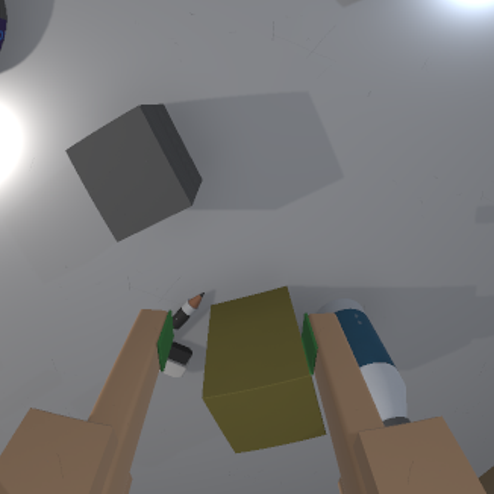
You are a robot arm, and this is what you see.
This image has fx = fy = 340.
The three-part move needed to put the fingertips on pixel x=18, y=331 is 0.21m left, 0.11m down and 0.13m forward.
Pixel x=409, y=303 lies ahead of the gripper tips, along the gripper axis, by 0.13m.
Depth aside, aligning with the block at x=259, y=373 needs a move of 0.01m right and 0.06m down.
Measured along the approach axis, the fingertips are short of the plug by 0.12m.
